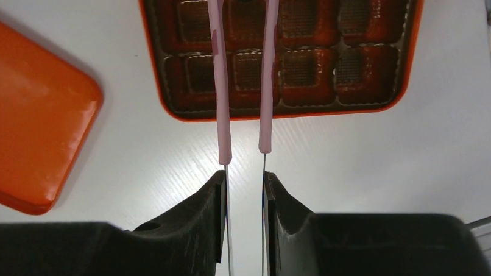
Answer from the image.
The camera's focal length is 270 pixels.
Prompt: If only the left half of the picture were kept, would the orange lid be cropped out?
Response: No.

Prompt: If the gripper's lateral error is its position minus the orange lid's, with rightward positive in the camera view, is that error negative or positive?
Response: Positive.

